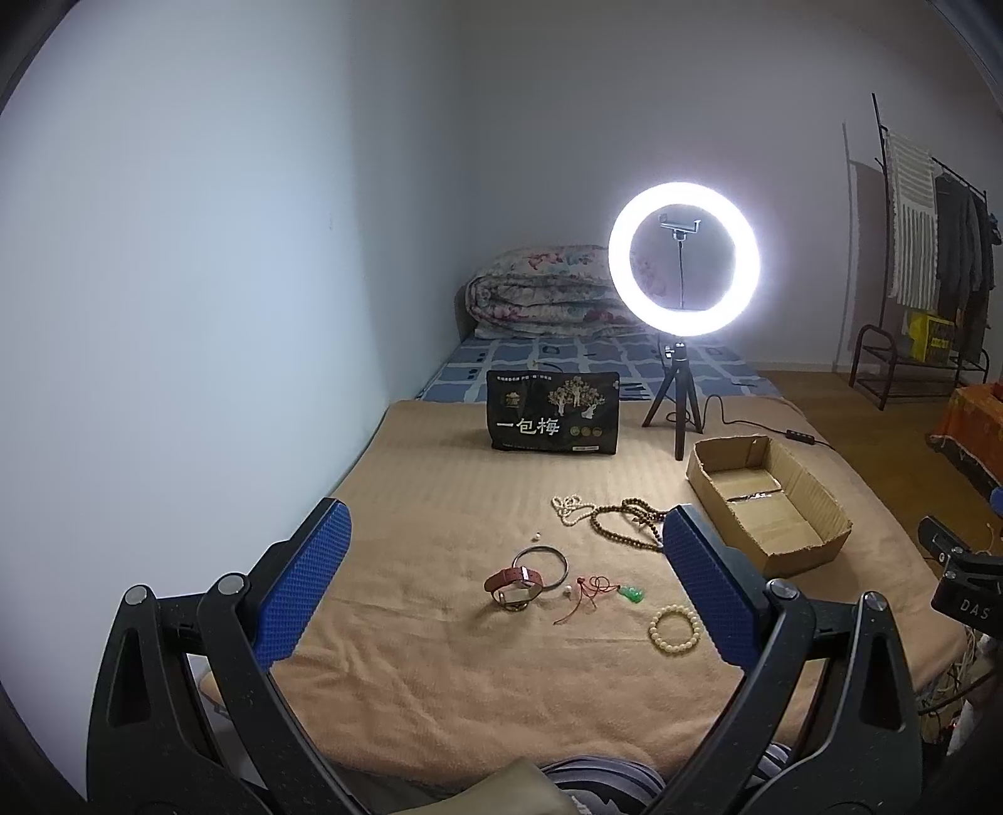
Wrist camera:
From one position equally far from both, which of the black snack bag at x=548, y=411 or the red-strapped watch would still fit entirely in the frame at a tighter zoom? the red-strapped watch
When sorting by increasing size, is it an error if the red-strapped watch comes earlier than the black snack bag at x=548, y=411? no
